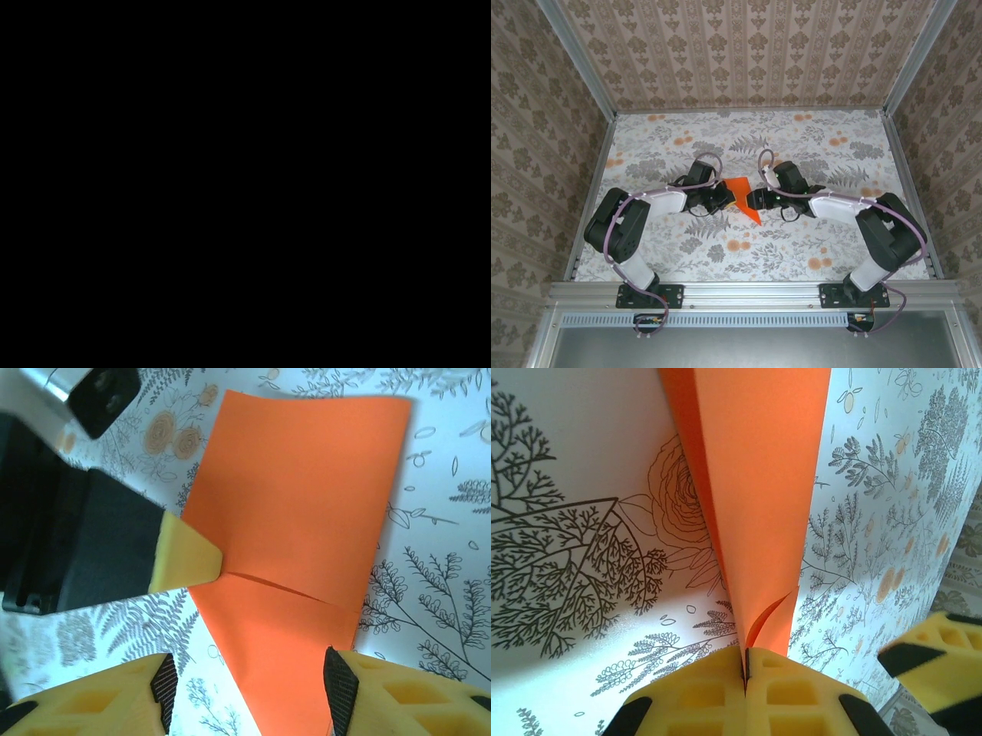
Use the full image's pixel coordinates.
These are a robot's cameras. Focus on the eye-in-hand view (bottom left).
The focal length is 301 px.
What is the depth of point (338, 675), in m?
0.09
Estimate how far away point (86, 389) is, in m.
0.13
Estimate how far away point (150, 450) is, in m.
0.26
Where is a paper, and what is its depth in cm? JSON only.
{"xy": [299, 506], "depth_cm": 15.6}
